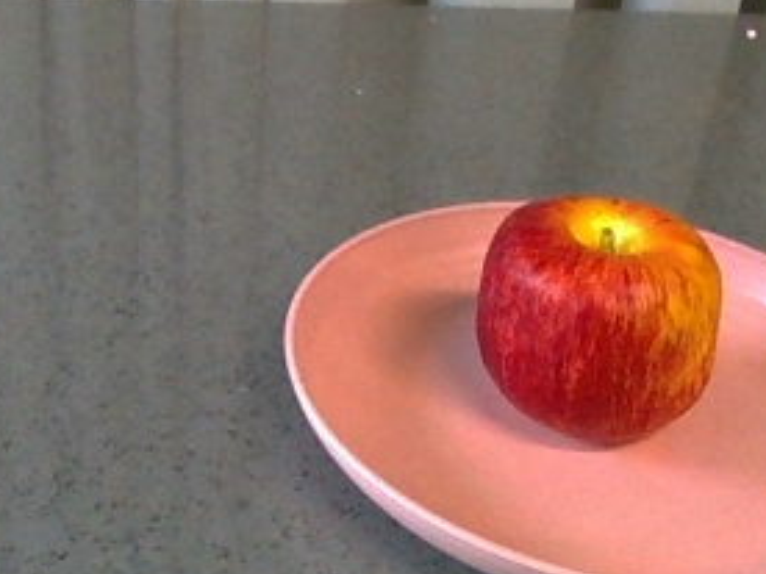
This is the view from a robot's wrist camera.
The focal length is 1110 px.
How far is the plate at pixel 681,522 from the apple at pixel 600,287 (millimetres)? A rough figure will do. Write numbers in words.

seventy-one millimetres

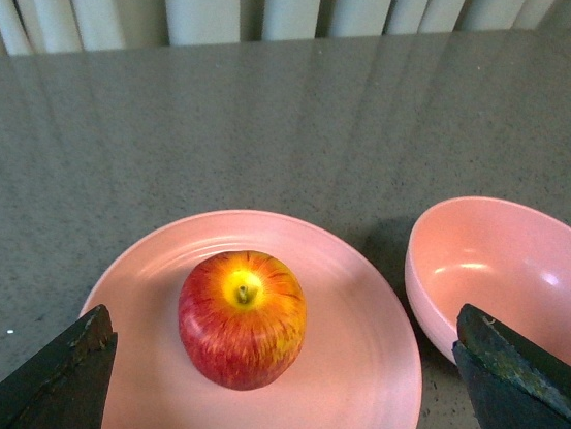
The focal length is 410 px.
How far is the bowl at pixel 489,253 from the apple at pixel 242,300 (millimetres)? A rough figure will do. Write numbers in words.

two hundred eight millimetres

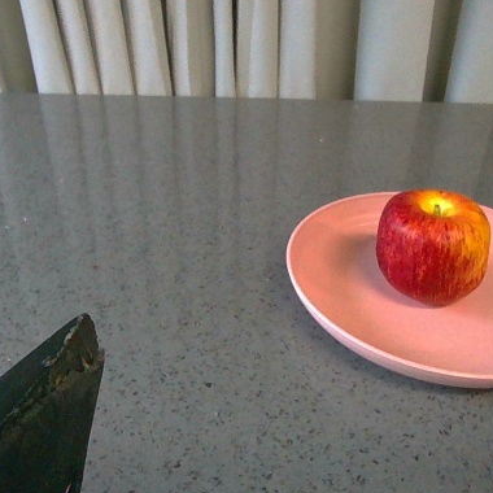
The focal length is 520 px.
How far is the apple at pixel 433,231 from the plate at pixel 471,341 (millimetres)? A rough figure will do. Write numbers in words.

seventy-one millimetres

